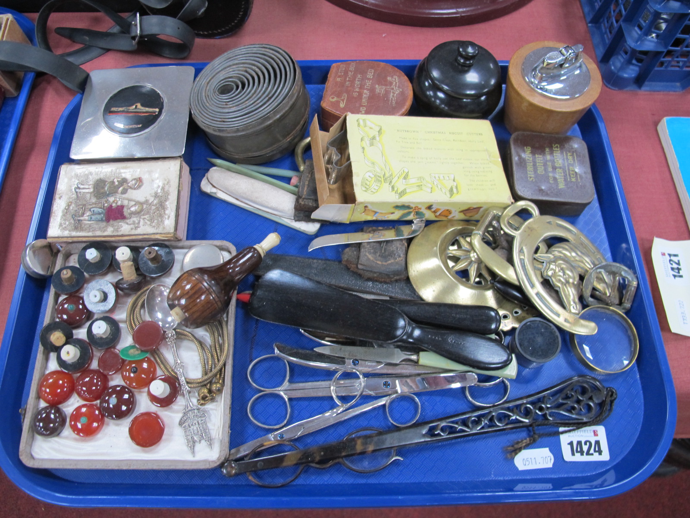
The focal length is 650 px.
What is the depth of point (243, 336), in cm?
44.7
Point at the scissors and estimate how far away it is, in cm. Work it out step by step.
Position in the image: (350, 387)
Edge pixels: (249, 402), (475, 379)
Size in pixels = sqrt((475 - 249)^2 + (402 - 379)^2) = 227 px
Real size ≈ 14.8 cm
Depth = focal length * real size / size in pixels = 650 * 14.8 / 227 = 42.4 cm
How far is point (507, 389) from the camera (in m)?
0.43
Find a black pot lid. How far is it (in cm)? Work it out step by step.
Position in the image: (463, 69)
Edge pixels: (426, 59), (500, 79)
Size in pixels = sqrt((500 - 426)^2 + (79 - 59)^2) = 77 px
Real size ≈ 5.5 cm
Depth = focal length * real size / size in pixels = 650 * 5.5 / 77 = 46.4 cm
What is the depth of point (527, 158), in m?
0.47
